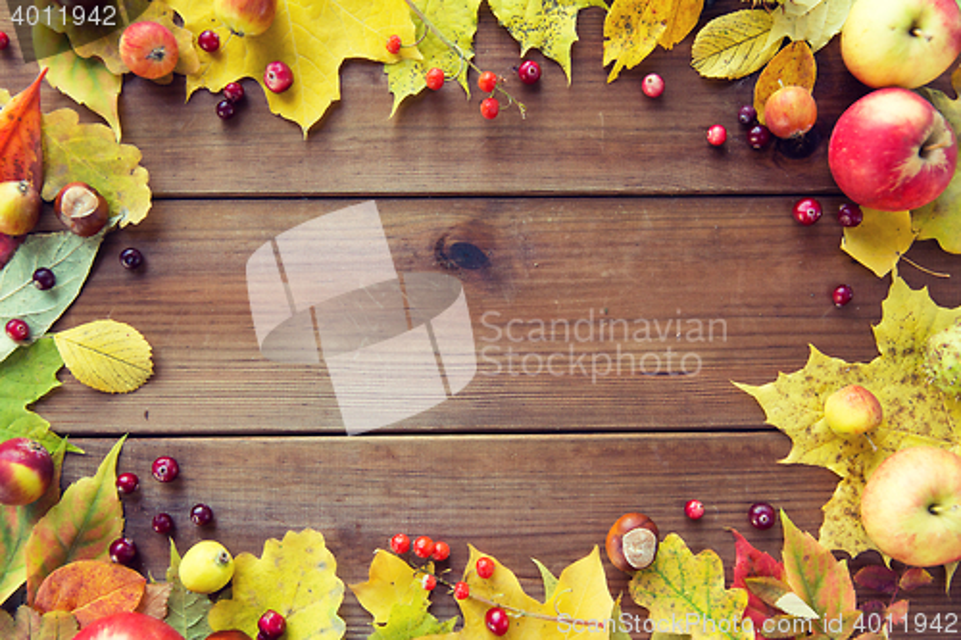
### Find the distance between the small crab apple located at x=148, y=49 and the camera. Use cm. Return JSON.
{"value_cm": 39.3}

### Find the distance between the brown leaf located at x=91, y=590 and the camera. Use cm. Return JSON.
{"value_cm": 38.9}

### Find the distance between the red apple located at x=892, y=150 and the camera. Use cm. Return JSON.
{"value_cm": 38.3}

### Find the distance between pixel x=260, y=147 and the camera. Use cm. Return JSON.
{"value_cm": 41.4}

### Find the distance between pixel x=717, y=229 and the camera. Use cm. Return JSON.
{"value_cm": 41.5}

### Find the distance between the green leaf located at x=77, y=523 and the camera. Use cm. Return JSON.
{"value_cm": 39.9}

